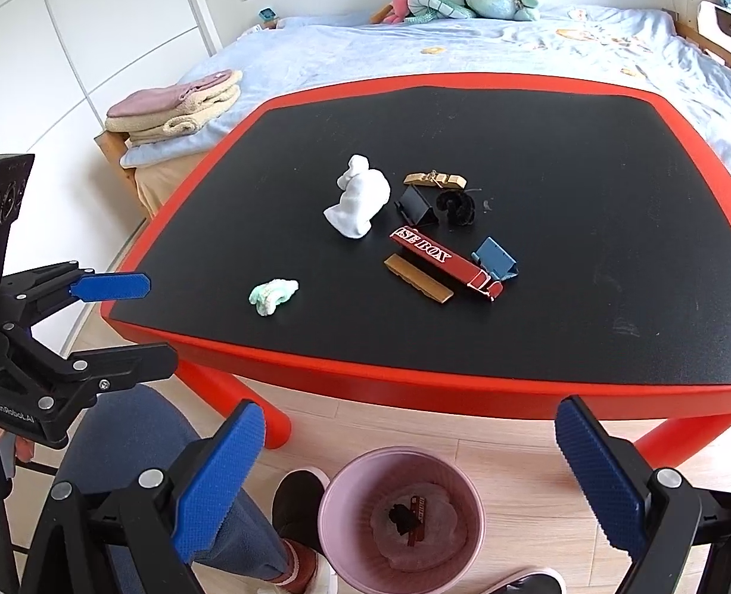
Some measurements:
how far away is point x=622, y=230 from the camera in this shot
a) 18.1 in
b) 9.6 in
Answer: b
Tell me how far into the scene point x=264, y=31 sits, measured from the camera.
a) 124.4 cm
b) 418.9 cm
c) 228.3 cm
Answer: a
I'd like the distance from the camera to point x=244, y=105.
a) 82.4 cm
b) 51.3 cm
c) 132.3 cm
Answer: a
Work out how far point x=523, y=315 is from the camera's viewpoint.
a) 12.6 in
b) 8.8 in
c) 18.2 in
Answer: b
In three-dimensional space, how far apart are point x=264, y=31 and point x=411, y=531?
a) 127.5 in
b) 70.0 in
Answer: b
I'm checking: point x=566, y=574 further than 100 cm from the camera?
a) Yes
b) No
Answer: b
